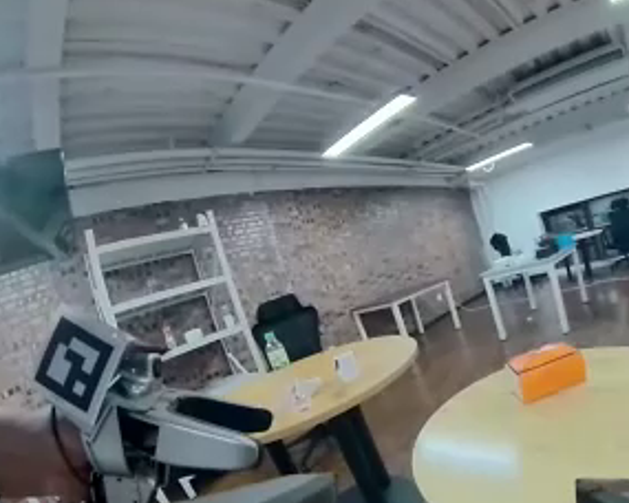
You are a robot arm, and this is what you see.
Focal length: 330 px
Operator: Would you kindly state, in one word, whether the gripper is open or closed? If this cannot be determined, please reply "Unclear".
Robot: Unclear
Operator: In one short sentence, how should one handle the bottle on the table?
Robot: The bottle should be grasped gently around its body and kept upright.
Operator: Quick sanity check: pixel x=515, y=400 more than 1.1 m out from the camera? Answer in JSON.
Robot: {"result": false}
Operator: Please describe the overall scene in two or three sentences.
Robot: The photo shows a tilted view of a spacious room with a brick wall, an exposed ceiling and long strip lights. Light wooden tables with rounded edges stand in the foreground, one bearing a bright orange object and another a bottle and small white items. White shelving, a black chair and further tables are visible in the background.
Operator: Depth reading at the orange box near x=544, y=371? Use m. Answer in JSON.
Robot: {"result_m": 0.50}
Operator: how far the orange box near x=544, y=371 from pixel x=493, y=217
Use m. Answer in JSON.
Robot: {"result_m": 6.26}
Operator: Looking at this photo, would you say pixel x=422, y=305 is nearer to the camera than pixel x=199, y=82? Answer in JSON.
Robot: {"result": false}
